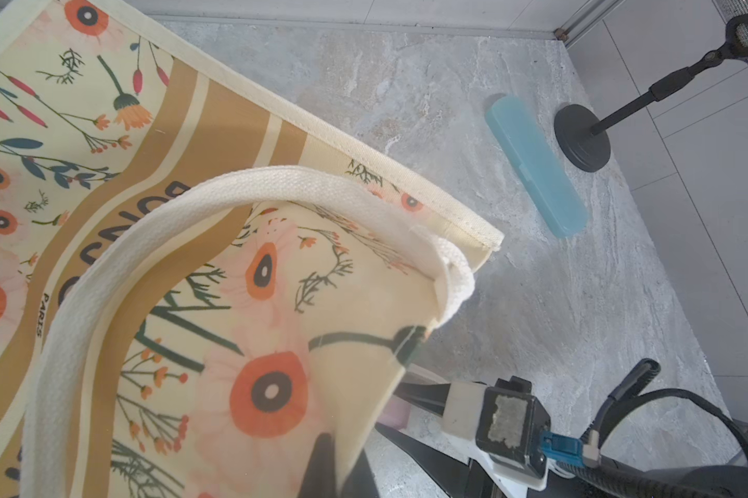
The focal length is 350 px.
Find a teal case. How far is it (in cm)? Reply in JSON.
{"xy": [548, 185], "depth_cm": 51.9}
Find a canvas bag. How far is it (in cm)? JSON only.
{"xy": [77, 122], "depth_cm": 28.8}
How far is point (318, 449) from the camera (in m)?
0.085
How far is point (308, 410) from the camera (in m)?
0.122
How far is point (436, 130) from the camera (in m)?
0.475
